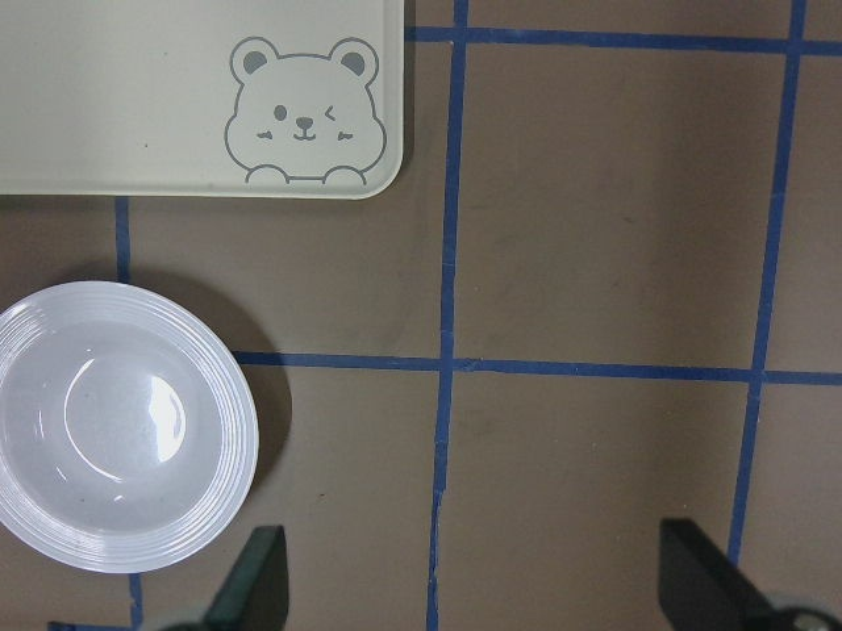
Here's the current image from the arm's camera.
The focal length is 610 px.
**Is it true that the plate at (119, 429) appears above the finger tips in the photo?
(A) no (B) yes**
(B) yes

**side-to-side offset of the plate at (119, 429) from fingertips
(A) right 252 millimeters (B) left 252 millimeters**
(B) left 252 millimeters

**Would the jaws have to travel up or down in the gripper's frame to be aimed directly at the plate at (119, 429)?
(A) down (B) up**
(A) down

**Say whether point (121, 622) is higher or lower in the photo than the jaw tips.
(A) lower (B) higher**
(A) lower

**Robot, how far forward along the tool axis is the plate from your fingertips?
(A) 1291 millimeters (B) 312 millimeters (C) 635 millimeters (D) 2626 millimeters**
(B) 312 millimeters

